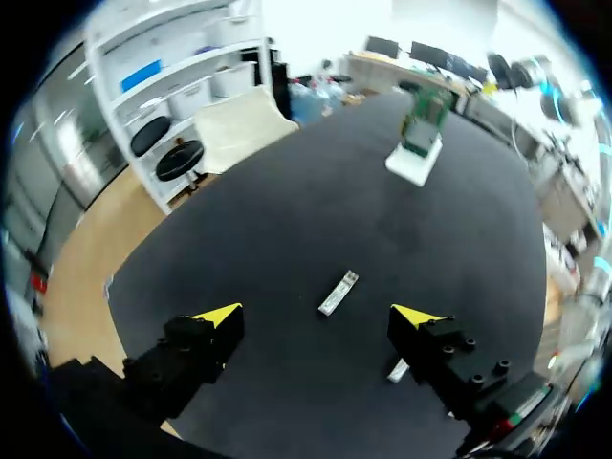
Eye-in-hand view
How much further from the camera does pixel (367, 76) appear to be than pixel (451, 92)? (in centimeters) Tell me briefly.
105.7 cm, approximately.
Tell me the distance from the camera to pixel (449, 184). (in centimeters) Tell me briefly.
Estimated at 32.7 cm.
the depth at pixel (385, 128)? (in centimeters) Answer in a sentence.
It's 44.2 cm away.
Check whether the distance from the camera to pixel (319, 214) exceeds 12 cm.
yes
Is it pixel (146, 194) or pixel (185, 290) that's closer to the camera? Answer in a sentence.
It's pixel (185, 290).
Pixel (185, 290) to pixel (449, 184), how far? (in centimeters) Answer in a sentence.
It's about 48.1 cm.
